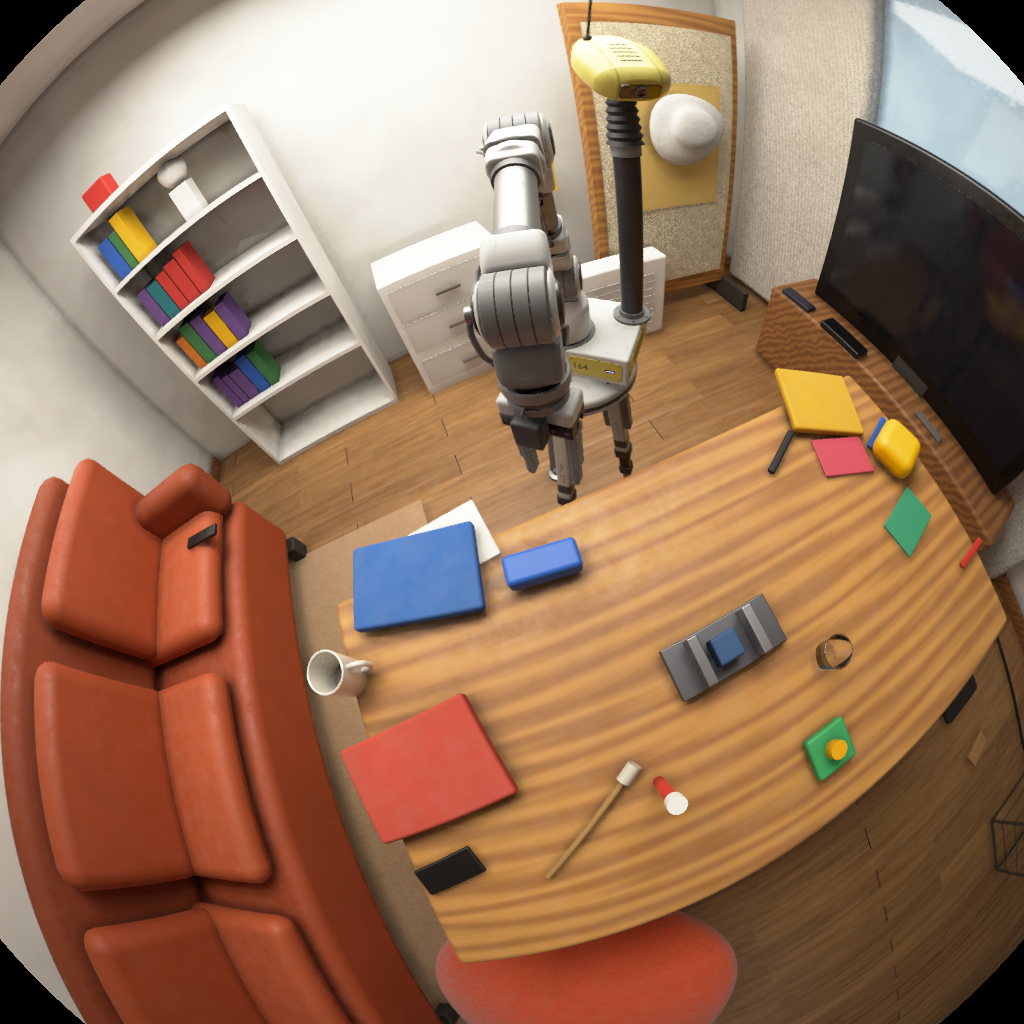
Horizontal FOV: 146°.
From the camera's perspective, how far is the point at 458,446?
6.310 ft

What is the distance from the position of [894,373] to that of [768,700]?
5.423ft

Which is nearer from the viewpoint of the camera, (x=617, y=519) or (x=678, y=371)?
(x=617, y=519)

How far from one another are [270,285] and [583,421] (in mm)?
1752

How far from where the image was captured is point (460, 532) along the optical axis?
0.770 meters

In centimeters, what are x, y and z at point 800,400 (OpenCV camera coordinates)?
(67.5, -26.1, 74.8)

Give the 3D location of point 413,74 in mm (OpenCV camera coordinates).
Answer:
(-440, -1957, 982)

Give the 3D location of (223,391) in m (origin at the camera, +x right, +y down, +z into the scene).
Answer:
(-1.510, -0.631, 1.662)

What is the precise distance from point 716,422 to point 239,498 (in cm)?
274.1

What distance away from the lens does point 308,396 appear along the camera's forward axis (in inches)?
87.91

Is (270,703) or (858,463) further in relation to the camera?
(270,703)

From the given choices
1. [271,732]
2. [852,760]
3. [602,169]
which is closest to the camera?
[852,760]

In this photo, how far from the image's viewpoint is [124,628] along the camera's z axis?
912 millimetres

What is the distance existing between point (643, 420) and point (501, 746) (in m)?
1.571

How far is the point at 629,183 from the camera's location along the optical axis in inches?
21.09

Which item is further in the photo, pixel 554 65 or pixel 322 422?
pixel 322 422

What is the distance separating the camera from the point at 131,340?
54.40 inches

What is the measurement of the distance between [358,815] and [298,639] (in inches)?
32.68

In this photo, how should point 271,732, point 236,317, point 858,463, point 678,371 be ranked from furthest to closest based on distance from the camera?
point 678,371
point 236,317
point 271,732
point 858,463

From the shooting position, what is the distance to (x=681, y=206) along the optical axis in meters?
1.515

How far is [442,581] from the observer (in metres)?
0.731

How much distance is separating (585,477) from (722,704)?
1239 mm

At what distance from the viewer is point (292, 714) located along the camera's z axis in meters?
1.182
